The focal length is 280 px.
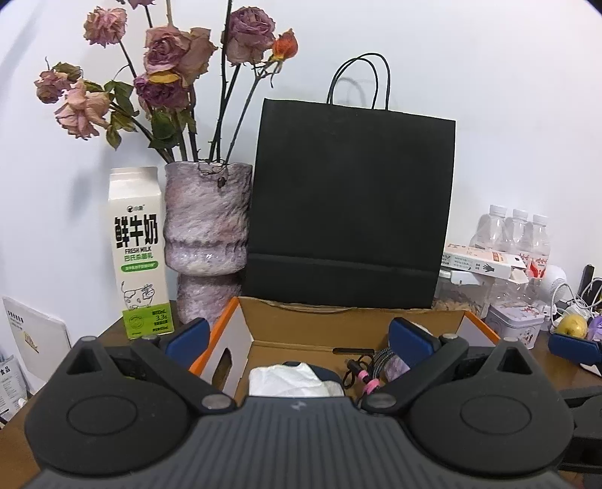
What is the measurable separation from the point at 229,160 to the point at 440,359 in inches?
17.23

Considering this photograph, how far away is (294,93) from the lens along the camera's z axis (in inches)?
15.96

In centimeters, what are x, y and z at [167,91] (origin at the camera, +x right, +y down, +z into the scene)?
(-13.7, -16.5, 23.4)

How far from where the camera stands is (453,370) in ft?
0.253

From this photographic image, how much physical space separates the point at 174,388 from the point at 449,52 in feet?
1.926

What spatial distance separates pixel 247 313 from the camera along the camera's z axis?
35.6 cm

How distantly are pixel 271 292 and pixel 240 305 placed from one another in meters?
0.043

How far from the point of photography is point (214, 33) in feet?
1.242

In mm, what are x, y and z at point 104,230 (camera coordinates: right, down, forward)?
(-405, -42, 479)

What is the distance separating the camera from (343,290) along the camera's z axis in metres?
0.356

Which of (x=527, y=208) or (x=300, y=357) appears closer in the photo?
(x=300, y=357)

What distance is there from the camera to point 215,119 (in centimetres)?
42.3

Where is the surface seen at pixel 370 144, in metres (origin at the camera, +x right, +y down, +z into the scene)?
(0.086, -0.129, 0.318)

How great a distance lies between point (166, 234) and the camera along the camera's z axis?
0.344 m

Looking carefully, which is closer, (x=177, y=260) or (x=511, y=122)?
(x=177, y=260)

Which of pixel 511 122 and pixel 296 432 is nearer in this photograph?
pixel 296 432

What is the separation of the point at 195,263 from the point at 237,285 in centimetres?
7.6

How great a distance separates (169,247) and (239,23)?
289 millimetres

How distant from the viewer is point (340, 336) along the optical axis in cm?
35.9

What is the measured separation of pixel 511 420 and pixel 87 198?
67.1cm

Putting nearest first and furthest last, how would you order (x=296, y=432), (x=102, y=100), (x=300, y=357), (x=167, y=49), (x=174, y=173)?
1. (x=296, y=432)
2. (x=167, y=49)
3. (x=102, y=100)
4. (x=174, y=173)
5. (x=300, y=357)

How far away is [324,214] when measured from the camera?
340mm

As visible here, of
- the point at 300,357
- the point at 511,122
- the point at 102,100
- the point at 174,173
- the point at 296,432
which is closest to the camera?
the point at 296,432
